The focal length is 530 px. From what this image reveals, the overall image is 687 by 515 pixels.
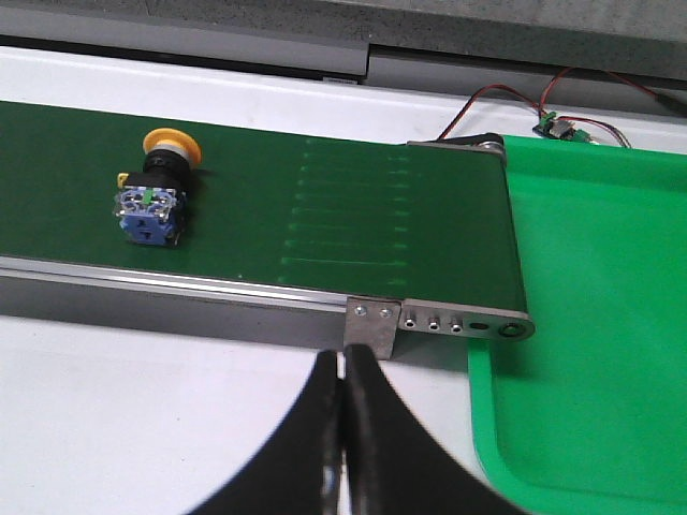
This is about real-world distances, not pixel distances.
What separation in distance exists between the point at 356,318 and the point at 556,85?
383 mm

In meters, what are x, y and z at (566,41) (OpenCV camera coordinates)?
(0.215, -0.193, 0.506)

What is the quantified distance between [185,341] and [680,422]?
330 millimetres

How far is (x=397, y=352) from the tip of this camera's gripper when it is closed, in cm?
25.9

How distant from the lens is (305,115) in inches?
21.17

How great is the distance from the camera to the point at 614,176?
48.3 centimetres

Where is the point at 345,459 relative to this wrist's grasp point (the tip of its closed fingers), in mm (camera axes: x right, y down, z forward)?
(-2, 5, -24)

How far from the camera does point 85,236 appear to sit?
1.089ft

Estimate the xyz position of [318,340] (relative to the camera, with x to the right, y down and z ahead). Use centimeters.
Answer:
(-1.5, 6.5, 36.0)

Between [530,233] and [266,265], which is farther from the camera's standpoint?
[530,233]

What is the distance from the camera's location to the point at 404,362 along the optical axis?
1.195 ft

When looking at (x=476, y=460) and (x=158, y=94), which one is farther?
(x=158, y=94)

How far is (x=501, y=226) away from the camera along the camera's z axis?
356 millimetres

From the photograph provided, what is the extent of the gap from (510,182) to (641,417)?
0.732 ft

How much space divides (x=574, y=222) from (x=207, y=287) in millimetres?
316

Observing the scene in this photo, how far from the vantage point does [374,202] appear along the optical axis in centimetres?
36.7

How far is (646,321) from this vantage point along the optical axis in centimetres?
39.3

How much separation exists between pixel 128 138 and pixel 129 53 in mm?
239

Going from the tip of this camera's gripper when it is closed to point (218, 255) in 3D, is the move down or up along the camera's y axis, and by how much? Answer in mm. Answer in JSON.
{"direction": "up", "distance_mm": 25}

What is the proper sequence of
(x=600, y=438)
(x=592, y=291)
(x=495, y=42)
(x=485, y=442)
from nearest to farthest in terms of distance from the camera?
(x=485, y=442) < (x=600, y=438) < (x=592, y=291) < (x=495, y=42)

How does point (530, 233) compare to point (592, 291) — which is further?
point (530, 233)

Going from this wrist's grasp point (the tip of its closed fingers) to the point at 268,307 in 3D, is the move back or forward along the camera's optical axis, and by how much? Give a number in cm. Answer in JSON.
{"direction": "forward", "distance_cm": 21.1}

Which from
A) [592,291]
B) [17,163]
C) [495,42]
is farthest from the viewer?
[495,42]

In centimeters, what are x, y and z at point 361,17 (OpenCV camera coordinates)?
(2.0, -22.0, 51.4)

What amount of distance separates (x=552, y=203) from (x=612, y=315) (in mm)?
118

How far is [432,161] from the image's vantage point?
15.65 inches

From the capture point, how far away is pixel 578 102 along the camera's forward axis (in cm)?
57.2
